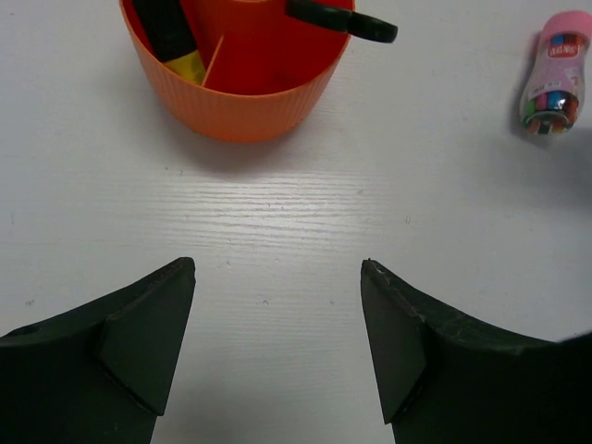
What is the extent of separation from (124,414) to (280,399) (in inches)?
8.22

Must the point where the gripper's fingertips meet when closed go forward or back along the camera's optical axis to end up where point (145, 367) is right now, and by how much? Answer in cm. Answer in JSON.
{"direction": "back", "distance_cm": 4.7}

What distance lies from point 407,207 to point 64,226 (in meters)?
0.280

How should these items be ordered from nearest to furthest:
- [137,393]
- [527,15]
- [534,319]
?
[137,393] → [534,319] → [527,15]

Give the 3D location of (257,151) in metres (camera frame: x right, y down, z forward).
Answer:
(-0.027, -0.063, 0.308)

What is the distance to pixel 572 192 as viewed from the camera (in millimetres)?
353

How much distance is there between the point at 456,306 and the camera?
31.3cm

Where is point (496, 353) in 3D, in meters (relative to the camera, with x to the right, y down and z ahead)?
(0.029, 0.018, 0.050)

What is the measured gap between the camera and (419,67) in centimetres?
35.0

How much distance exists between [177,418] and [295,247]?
155 millimetres

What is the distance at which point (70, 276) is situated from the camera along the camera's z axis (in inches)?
10.55

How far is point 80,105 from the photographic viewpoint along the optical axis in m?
0.291

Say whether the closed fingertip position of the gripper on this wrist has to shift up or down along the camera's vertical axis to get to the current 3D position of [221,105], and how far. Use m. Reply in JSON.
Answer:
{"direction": "up", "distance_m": 0.090}

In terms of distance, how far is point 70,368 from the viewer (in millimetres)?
68

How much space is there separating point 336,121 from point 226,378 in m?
0.233

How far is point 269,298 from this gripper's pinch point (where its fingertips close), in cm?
14.6

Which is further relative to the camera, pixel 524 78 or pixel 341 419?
pixel 524 78

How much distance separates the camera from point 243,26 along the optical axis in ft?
0.702

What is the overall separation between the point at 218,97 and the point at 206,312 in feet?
0.519

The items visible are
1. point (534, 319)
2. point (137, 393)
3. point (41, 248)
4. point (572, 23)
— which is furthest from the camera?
point (572, 23)

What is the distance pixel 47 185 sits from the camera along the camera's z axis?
0.277 metres

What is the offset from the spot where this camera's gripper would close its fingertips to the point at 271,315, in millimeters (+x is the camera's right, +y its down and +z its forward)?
(-9, 55, 137)

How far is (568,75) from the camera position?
1.060ft

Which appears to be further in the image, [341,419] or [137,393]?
[341,419]

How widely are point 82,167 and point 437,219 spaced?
0.988ft

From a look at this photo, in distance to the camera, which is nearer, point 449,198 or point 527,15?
point 449,198

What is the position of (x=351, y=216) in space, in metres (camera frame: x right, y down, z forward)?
(0.054, -0.007, 0.312)
